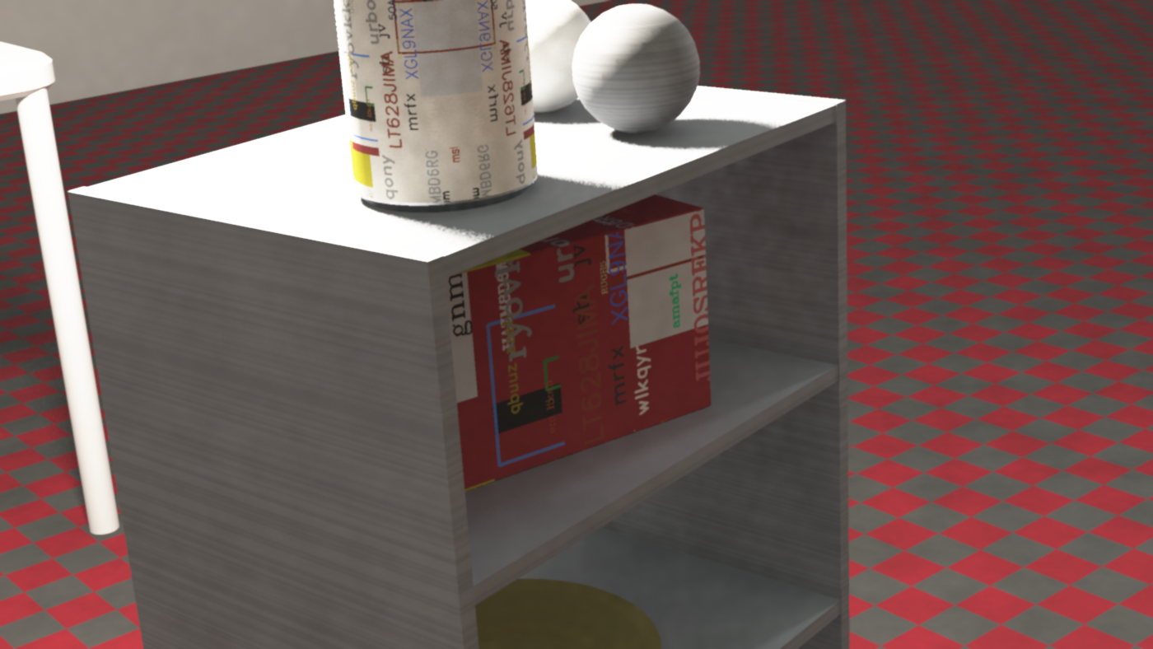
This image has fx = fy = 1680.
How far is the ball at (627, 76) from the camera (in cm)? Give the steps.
Actual span ≈ 5.5 cm
Edges: (591, 113), (681, 23)
Span in pixels = √((681 − 591)² + (113 − 23)²) = 127 px
Distance = focal length × actual span / span in pixels = 1680 × 5.5 / 127 = 72.8 cm
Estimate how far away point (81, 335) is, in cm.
156.1
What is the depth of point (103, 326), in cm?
72.7
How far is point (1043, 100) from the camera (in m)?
3.15
